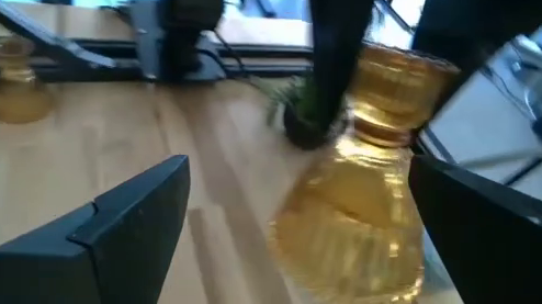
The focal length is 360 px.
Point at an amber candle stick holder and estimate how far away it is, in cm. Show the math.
Location: (21, 102)
Edges: (20, 37), (21, 123)
Size in the image = √((21 - 20)² + (123 - 37)²) = 86 px
True size ≈ 10.1 cm
Depth = focal length · true size / size in the image = 360 · 10.1 / 86 = 42.3 cm
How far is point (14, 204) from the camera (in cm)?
35.9
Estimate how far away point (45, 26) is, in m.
0.539
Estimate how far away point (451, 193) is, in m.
0.086
